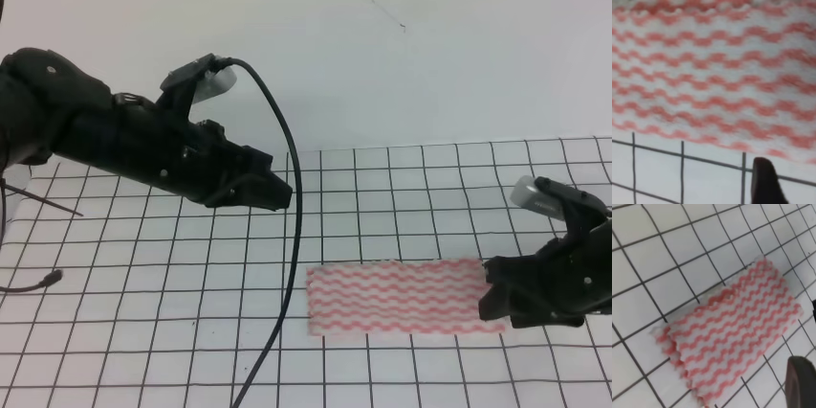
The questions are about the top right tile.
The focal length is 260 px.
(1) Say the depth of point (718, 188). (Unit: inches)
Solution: 7.4 in
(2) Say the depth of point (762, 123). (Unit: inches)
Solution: 6.0 in
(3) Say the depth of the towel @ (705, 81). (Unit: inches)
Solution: 6.5 in
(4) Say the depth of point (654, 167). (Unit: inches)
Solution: 8.2 in
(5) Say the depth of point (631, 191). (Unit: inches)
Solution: 8.8 in
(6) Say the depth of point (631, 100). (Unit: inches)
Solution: 7.9 in
